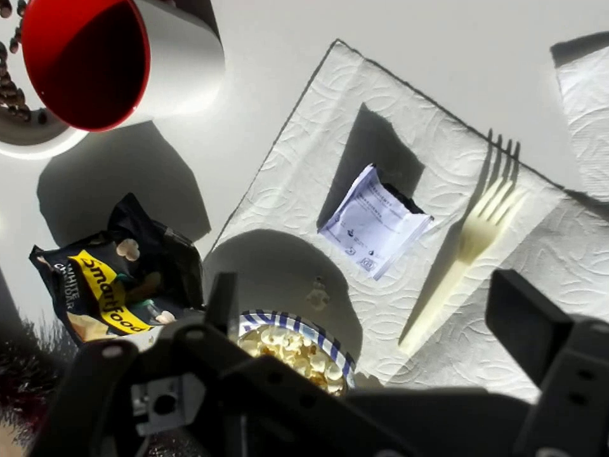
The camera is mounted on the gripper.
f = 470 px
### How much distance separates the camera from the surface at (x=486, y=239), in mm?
343 millimeters

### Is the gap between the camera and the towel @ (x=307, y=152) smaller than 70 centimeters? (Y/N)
Y

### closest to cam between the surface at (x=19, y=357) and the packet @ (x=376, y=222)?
the packet @ (x=376, y=222)

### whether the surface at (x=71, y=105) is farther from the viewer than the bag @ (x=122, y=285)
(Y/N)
N

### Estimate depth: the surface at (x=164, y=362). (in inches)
4.4 inches

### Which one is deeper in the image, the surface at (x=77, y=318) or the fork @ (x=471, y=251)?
the surface at (x=77, y=318)

